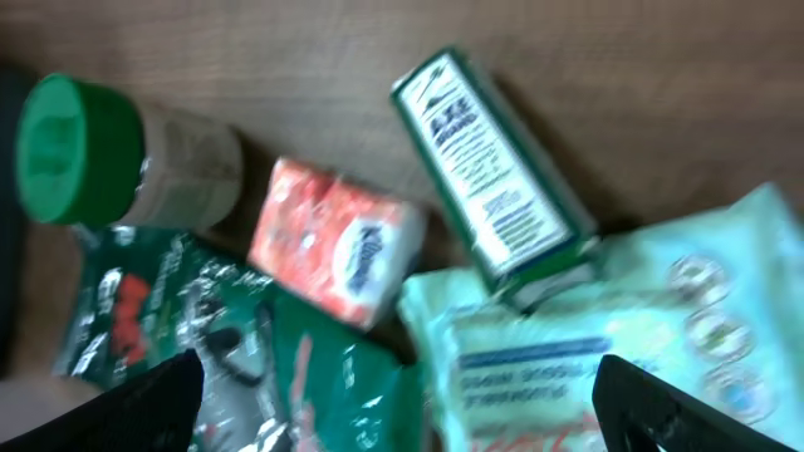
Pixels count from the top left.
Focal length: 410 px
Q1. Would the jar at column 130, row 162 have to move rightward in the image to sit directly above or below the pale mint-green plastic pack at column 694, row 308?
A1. Yes.

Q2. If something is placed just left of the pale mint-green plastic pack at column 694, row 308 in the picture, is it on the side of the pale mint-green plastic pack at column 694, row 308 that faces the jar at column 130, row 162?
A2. Yes.

